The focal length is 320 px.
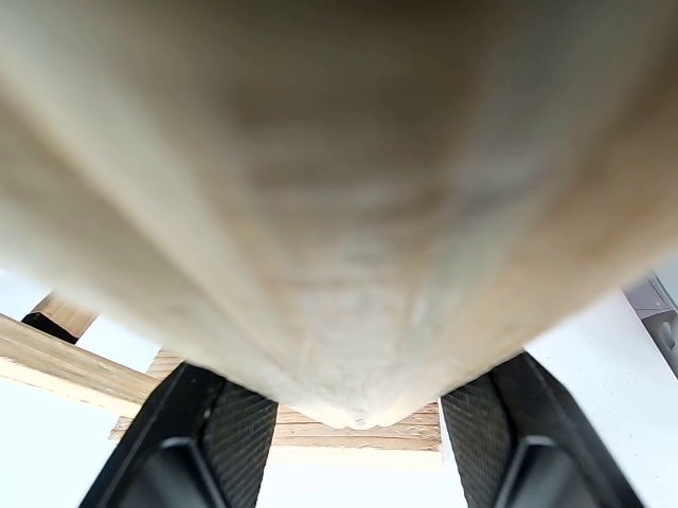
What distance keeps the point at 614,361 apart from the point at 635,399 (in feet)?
0.10

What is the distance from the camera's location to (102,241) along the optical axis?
0.05m

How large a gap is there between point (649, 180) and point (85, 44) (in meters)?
0.07

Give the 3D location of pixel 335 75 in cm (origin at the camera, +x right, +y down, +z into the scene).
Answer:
(-0.2, -2.3, 3.8)

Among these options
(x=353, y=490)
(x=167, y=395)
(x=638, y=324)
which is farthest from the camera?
(x=638, y=324)

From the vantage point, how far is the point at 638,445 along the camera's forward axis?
194 millimetres

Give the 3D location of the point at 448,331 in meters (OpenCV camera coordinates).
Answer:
(0.018, 0.010, 0.058)

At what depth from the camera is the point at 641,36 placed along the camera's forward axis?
1.38 inches

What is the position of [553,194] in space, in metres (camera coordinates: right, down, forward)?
(0.027, -0.011, 0.043)

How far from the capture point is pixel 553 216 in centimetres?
4.6

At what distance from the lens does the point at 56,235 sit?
4.6 centimetres

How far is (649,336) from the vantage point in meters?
0.24

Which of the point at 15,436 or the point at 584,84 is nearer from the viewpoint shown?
the point at 584,84

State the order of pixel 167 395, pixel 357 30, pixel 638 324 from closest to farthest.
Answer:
pixel 357 30
pixel 167 395
pixel 638 324

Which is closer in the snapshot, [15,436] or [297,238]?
[297,238]

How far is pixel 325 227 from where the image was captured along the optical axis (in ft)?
0.15

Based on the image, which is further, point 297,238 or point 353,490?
point 353,490

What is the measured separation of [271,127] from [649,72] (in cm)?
4.6

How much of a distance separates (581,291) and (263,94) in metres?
0.06

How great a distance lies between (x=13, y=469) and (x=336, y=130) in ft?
1.21

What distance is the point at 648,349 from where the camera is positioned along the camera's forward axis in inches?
9.26

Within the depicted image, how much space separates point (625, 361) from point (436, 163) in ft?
0.92

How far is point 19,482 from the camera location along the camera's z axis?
234 millimetres
